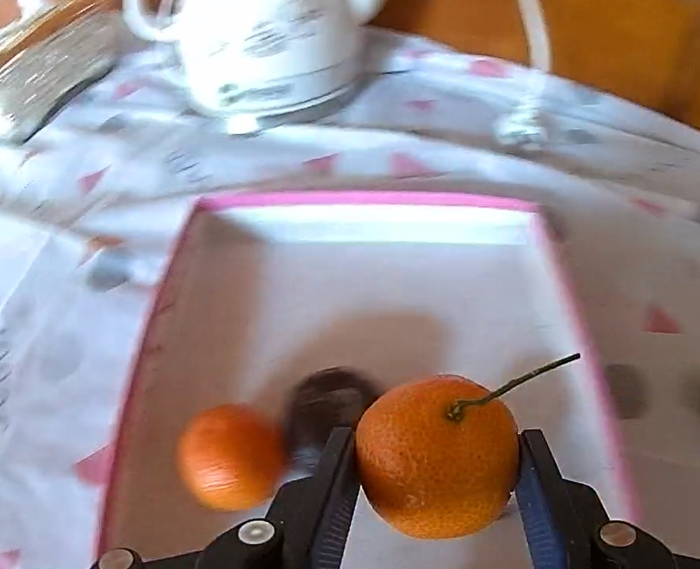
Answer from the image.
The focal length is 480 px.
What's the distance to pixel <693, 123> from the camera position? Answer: 34.7 centimeters
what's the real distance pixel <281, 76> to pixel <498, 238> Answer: 19.8 centimeters
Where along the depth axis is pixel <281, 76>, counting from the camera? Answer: 32.6 centimeters
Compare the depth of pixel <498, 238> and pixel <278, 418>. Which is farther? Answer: pixel <498, 238>
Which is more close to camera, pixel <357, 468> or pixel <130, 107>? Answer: pixel <357, 468>
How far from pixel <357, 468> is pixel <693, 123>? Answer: 44.3 centimeters
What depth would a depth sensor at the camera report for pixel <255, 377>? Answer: 20.7 centimeters
